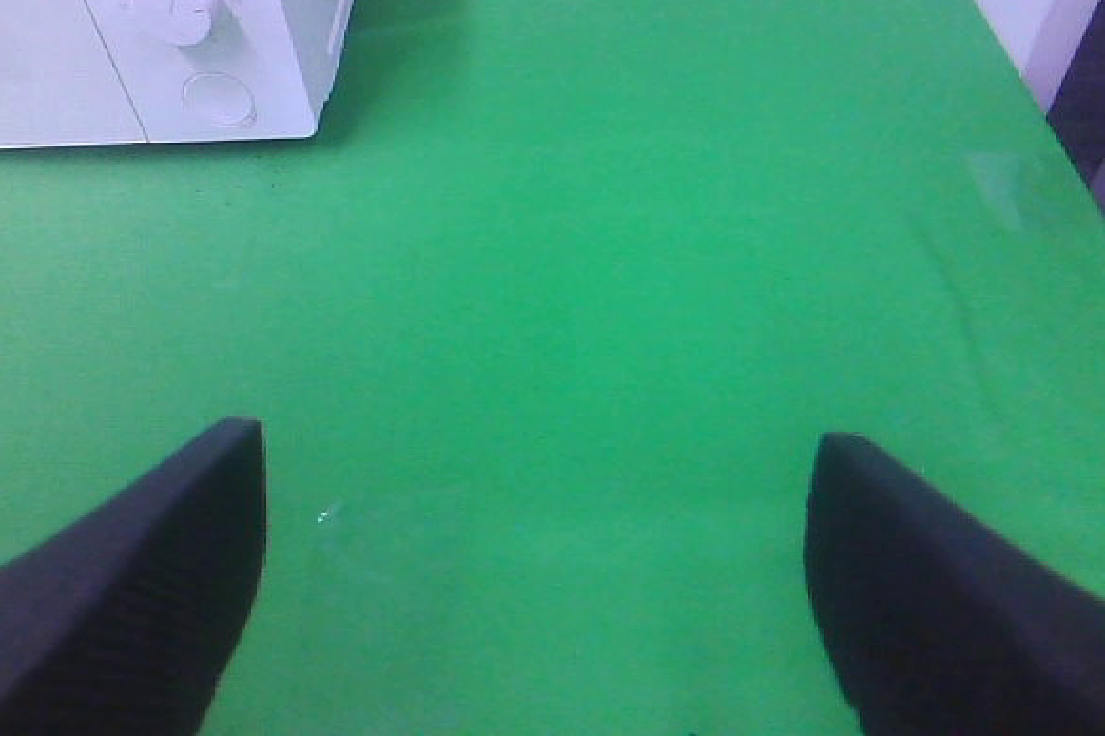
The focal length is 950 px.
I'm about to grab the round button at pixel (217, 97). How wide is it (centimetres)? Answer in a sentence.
Side to side, the width of the round button at pixel (217, 97) is about 3.5 centimetres.
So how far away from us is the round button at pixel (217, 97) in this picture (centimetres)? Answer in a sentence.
The round button at pixel (217, 97) sits 49.4 centimetres from the camera.
